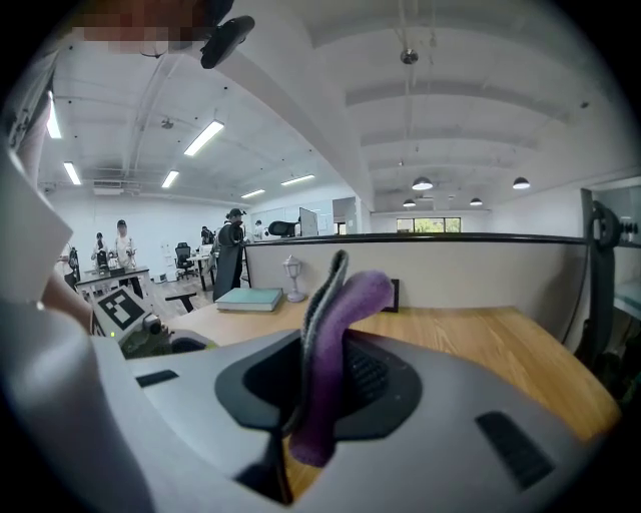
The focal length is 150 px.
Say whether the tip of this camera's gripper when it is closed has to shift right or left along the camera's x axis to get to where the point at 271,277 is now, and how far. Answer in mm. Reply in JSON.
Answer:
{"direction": "left", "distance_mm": 231}

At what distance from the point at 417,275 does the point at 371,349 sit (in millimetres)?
494

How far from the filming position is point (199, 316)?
1.500ft

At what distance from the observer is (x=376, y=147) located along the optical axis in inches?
128.18

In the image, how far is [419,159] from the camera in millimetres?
3456

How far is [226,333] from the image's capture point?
0.377 metres

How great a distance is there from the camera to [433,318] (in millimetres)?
387

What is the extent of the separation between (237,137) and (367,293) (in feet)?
13.408

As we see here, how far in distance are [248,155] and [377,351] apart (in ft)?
15.236

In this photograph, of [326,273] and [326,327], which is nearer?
[326,327]

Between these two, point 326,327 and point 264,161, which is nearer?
point 326,327

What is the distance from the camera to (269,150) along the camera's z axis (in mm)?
3377

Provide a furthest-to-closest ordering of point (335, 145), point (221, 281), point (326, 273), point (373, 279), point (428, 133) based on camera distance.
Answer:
point (428, 133), point (335, 145), point (221, 281), point (326, 273), point (373, 279)

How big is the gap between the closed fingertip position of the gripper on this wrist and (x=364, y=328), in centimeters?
36.0

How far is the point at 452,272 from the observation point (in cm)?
40.7

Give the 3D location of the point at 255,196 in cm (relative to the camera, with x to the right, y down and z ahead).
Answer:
(-244.1, -215.1, 530.3)

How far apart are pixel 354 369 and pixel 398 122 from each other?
404.6 cm

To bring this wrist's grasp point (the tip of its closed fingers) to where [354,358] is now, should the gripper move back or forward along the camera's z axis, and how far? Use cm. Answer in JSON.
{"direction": "back", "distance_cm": 2.8}

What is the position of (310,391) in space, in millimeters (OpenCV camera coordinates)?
(-6, 92, 79)

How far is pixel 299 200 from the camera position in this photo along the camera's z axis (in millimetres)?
5045

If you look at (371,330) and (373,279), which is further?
(371,330)

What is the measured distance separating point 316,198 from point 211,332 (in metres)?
4.955

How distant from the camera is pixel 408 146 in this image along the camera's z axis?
9.966ft

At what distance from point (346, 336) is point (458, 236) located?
0.557 m

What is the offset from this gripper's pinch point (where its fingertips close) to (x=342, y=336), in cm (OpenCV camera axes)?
(2.1, 0.0, -1.8)

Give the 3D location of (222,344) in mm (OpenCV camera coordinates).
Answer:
(-261, 245, 327)

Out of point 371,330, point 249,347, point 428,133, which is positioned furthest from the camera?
point 428,133
